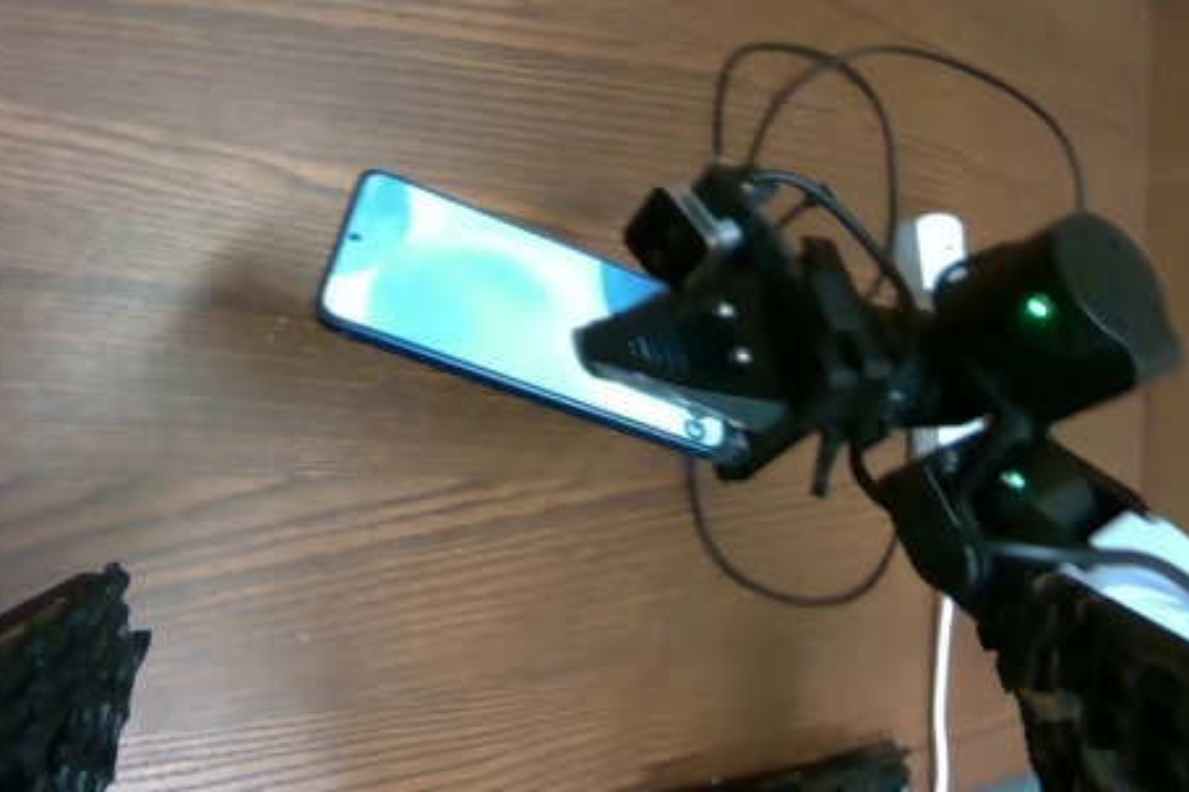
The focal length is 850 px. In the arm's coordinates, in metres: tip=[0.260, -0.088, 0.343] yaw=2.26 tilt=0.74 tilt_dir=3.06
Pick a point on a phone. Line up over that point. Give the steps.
Phone: pixel (455, 287)
Going straight down, the gripper lands at: (137, 424)
Offset right in the picture ≈ 0.083 m
Offset up in the picture ≈ 0.056 m
Picture right, in the arm's axes = (cos(yaw), sin(yaw)) = (cos(2.26), sin(2.26)) = (-0.636, 0.772)
Picture up, in the arm's axes = (-sin(yaw), cos(yaw)) = (-0.772, -0.636)
Move = offset right × picture right + offset up × picture up = 0.083 × (-0.636, 0.772) + 0.056 × (-0.772, -0.636) = (-0.096, 0.028) m
Target = tip + move = (0.260, -0.088) + (-0.096, 0.028) = (0.164, -0.060) m
Length of the move = √((-0.096)² + 0.028²) = 0.100 m
Already lined up (within 0.02 m)? 0.100 ≥ 0.02, so no
